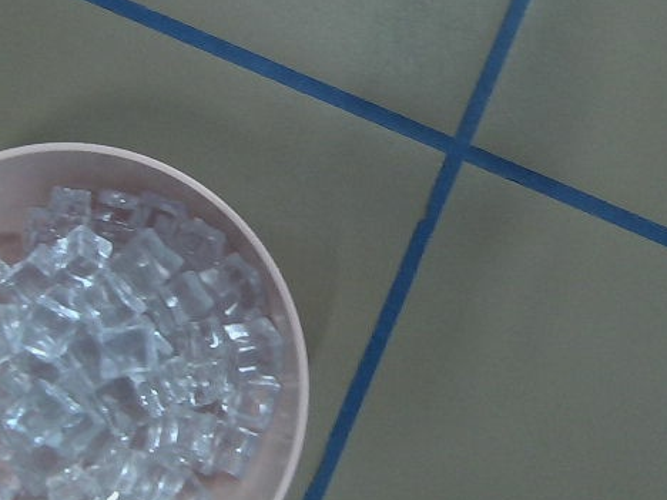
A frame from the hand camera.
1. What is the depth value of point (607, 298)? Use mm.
approx. 382 millimeters
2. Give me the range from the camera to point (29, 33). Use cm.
approx. 36.3 centimeters
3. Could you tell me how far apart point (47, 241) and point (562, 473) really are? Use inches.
approx. 11.9 inches
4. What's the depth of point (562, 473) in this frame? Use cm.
approx. 38.0 centimeters
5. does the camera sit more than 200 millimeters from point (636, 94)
yes
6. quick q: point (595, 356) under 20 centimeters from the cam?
no
